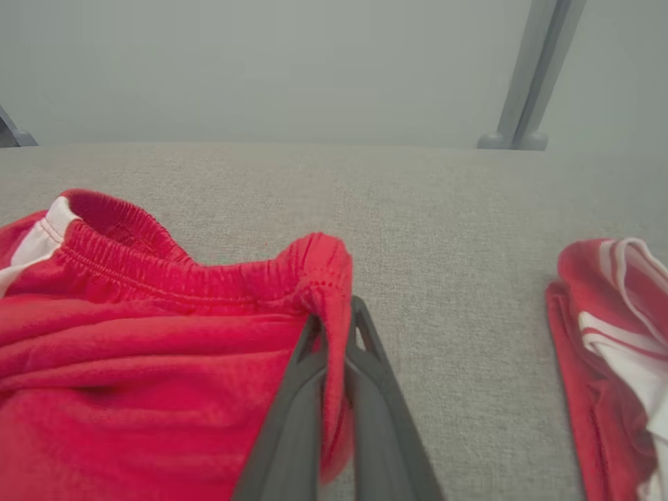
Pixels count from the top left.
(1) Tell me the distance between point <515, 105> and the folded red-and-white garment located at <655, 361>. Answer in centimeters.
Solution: 51.1 centimetres
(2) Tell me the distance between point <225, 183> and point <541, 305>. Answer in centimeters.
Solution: 23.7 centimetres
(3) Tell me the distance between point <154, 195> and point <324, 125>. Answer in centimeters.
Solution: 39.2 centimetres
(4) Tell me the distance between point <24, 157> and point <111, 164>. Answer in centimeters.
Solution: 12.5 centimetres
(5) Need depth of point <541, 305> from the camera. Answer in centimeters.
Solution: 18.8 centimetres
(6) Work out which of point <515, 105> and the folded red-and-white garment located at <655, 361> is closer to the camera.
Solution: the folded red-and-white garment located at <655, 361>
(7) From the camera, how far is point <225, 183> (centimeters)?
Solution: 27.8 centimetres
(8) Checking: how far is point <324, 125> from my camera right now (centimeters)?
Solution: 59.7 centimetres
